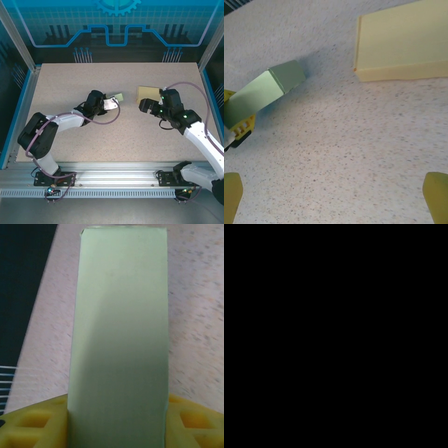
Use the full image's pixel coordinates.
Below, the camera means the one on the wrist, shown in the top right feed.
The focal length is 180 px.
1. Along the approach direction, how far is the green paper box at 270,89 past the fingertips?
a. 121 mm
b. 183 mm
b. 183 mm
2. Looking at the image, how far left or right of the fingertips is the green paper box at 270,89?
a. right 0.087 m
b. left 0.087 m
b. left 0.087 m
